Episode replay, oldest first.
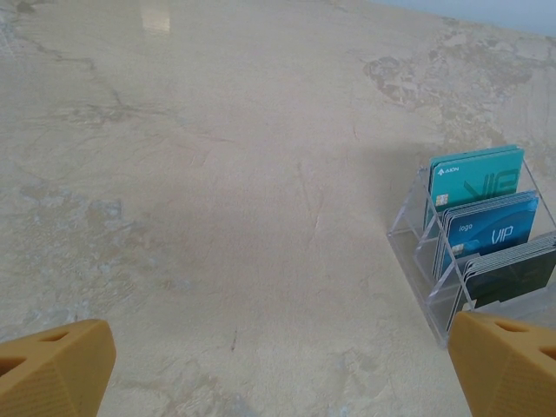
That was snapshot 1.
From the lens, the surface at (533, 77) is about 17.5 in away.
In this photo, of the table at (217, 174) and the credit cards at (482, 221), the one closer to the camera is the credit cards.
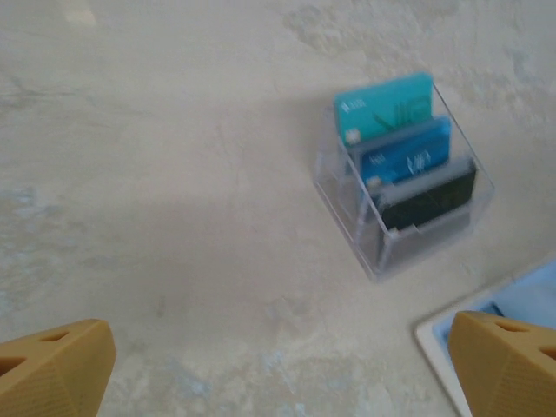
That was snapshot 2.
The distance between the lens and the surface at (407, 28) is 15.8 in.
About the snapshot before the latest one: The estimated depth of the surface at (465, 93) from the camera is 15.8 in.
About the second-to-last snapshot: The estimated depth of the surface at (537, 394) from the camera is 2.5 in.
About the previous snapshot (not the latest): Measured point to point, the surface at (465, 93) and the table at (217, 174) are 12.5 in apart.
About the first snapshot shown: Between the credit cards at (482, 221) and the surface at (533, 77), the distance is 13.3 in.
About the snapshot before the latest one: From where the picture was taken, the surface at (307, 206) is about 11.2 in away.
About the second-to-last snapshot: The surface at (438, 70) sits 16.3 in from the camera.
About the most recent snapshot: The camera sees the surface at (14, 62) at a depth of 11.8 in.
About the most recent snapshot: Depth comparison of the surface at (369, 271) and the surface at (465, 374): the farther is the surface at (369, 271).
